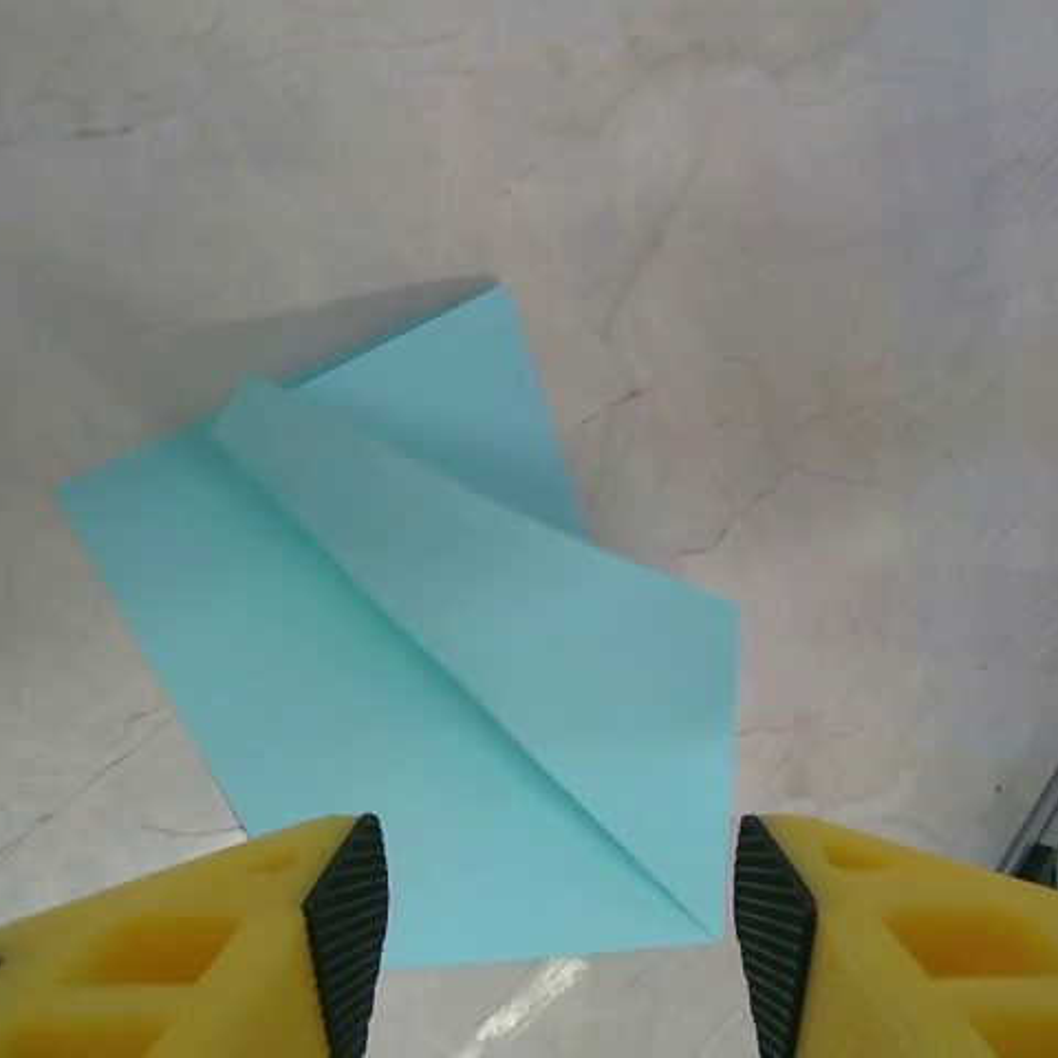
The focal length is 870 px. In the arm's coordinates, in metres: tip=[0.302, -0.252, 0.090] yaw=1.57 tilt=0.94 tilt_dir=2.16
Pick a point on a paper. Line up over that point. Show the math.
Paper: at (375, 616)
Spot straight below the gripper: (233, 756)
Offset right in the picture ≈ 0.027 m
Offset up in the picture ≈ 0.021 m
Picture right, in the arm's axes = (cos(yaw), sin(yaw)) = (cos(1.57), sin(1.57)) = (0.001, 1.000)
Picture up, in the arm's axes = (-sin(yaw), cos(yaw)) = (-1.000, 0.001)
Move = offset right · picture right + offset up · picture up = 0.027 · (0.001, 1.000) + 0.021 · (-1.000, 0.001) = (-0.021, 0.027) m
New position = tip + move = (0.302, -0.252) + (-0.021, 0.027) = (0.281, -0.225) m
Length of the move = √((-0.021)² + 0.027²) = 0.034 m
Lined up before moving (within 0.02 m)? 0.034 ≥ 0.02, so no
